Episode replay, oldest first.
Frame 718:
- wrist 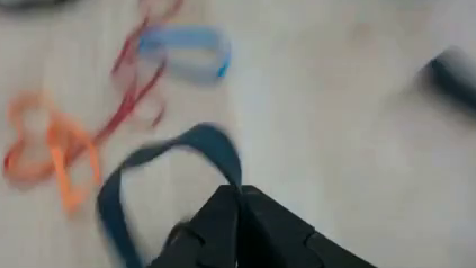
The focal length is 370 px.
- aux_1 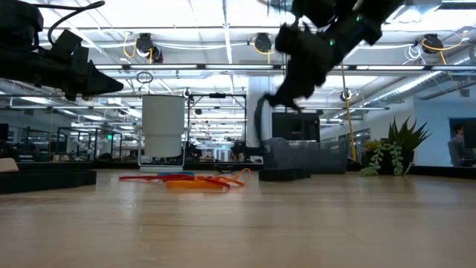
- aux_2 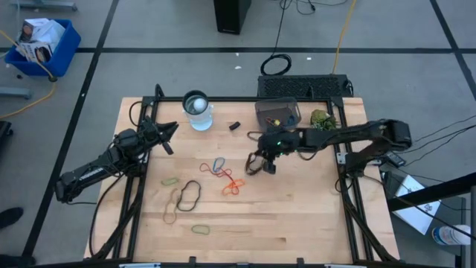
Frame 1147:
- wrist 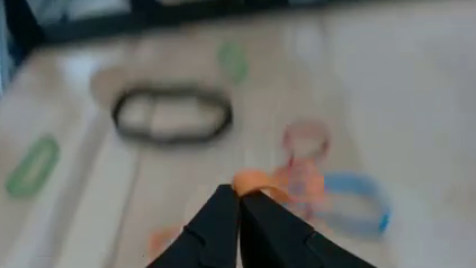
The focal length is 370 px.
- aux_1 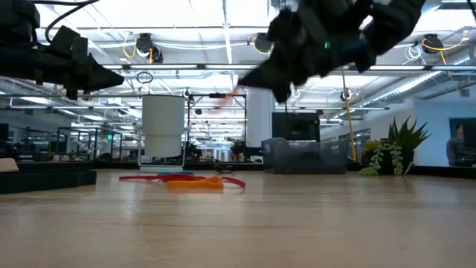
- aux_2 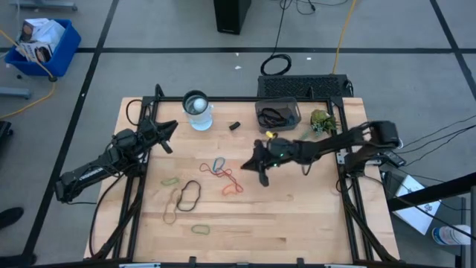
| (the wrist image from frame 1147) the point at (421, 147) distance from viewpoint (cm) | 29.9 |
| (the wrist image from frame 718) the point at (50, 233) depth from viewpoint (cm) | 21.6 |
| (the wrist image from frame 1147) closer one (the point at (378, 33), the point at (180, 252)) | point at (180, 252) |
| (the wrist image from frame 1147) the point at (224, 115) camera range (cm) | 35.1 |
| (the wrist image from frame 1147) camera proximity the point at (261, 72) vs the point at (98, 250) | point at (98, 250) |
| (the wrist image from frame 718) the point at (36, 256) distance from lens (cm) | 21.0 |
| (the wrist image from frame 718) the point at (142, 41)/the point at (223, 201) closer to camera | point at (223, 201) |
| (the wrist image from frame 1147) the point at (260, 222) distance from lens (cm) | 8.0 |
